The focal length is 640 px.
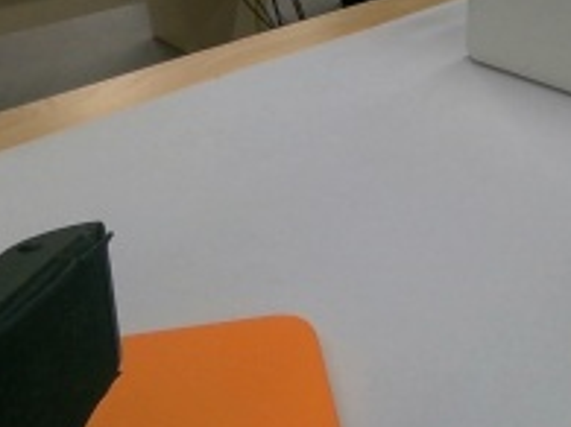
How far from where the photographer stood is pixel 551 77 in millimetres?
443

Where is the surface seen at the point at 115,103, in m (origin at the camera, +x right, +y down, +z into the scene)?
(-0.126, -0.083, 0.494)

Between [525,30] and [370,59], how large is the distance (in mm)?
123

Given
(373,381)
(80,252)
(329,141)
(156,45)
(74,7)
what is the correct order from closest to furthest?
(80,252), (373,381), (329,141), (74,7), (156,45)

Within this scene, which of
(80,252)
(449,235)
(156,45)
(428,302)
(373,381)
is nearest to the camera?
(80,252)

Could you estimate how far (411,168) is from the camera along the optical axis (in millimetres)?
371

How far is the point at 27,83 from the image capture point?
186.4cm

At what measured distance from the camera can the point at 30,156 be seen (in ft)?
1.297

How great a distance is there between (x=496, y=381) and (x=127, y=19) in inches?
87.98

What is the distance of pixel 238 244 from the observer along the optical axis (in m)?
0.320

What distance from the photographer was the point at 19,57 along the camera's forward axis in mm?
1998

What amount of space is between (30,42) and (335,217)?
2.016 metres

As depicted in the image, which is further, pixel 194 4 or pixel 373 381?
pixel 194 4

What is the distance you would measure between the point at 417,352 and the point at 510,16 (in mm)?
297

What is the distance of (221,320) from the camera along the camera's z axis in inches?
10.96

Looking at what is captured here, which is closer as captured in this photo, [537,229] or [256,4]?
[537,229]

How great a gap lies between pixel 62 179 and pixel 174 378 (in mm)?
177

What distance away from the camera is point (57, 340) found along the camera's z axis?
0.077m

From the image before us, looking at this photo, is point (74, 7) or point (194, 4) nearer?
point (74, 7)

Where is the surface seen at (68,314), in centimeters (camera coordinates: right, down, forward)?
(-2.6, 1.2, 7.9)

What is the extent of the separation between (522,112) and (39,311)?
0.406 metres

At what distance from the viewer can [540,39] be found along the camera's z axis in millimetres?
436

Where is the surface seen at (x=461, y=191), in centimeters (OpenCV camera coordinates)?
(9.9, -1.2, 35.0)
